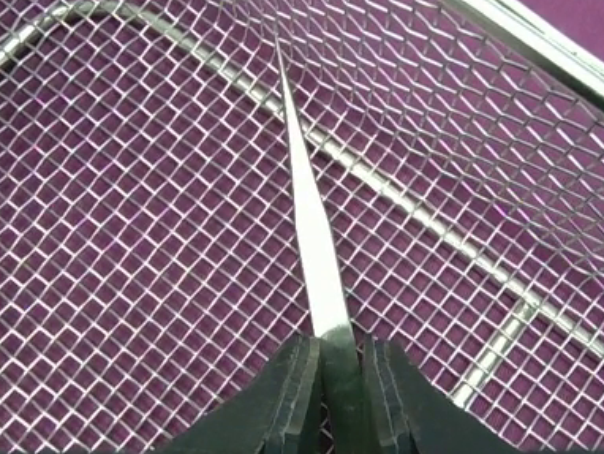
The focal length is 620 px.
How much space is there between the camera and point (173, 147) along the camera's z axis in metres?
0.17

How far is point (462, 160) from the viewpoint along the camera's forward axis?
15.3 centimetres

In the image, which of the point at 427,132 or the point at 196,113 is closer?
the point at 427,132

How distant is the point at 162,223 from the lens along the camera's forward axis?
0.17 m

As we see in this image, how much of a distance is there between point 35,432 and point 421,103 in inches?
4.86

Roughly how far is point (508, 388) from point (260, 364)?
0.06 meters

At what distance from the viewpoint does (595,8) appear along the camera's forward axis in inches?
6.97

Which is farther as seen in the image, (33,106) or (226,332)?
(33,106)

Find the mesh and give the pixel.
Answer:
(32,204)

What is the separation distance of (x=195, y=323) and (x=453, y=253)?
0.07m

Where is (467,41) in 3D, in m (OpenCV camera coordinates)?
(0.041, -0.046, 0.154)

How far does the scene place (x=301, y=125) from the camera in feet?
0.54

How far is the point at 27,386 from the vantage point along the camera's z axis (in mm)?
158

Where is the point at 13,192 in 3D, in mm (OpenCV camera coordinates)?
(-76, -9, 171)

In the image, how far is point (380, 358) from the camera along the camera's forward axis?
122 mm

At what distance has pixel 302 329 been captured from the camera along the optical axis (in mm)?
157

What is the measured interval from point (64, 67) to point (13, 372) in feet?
0.28

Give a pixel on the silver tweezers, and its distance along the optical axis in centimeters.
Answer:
(317, 238), 15.3 centimeters
